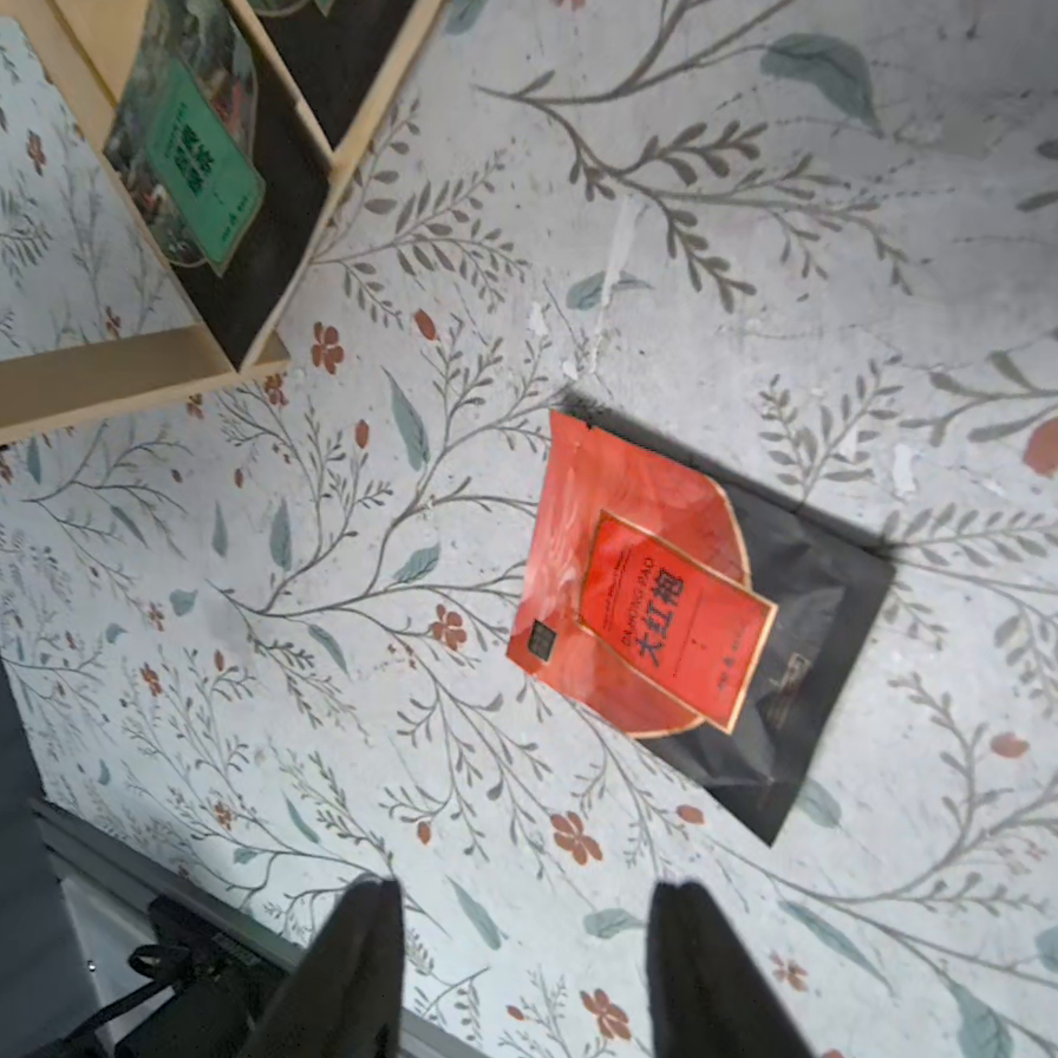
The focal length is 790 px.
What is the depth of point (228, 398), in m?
0.31
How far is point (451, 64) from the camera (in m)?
0.21
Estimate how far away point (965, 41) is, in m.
0.14
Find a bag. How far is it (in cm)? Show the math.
Pixel: (697, 609)
Edges: (529, 563), (835, 699)
Apparent span = sqrt((835 - 529)^2 + (699 - 563)^2) = 335 px
Real span: about 8.8 cm
Depth = focal length * real span / apparent span = 790 * 8.8 / 335 = 20.8 cm
